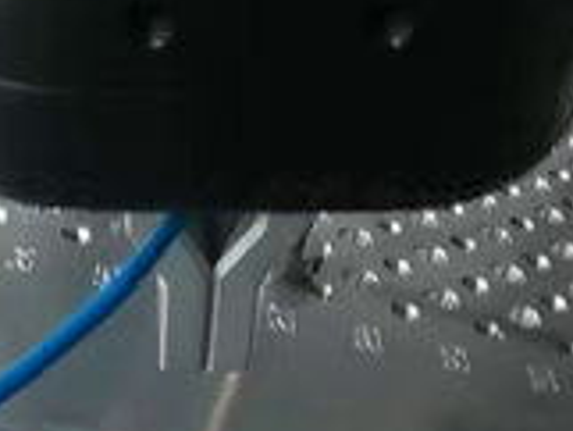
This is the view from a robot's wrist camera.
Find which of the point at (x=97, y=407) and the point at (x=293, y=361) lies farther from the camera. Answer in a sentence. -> The point at (x=293, y=361) is more distant.
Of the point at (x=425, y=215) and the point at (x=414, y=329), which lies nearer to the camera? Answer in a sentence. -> The point at (x=414, y=329) is closer to the camera.
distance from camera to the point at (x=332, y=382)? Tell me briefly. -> Estimated at 227 millimetres.
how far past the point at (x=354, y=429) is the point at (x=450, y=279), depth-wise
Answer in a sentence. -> My estimate is 62 millimetres.
